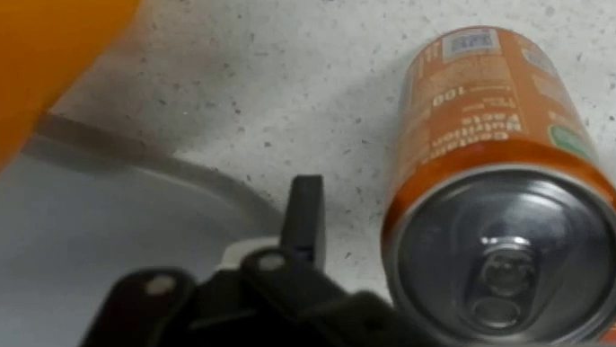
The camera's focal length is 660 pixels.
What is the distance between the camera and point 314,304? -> About 10.2 cm
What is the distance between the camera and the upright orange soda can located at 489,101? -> About 15.6 cm
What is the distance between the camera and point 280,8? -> About 22.9 cm
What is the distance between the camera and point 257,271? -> About 11.4 cm
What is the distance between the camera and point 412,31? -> About 22.5 cm
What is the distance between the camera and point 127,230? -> About 28.3 cm
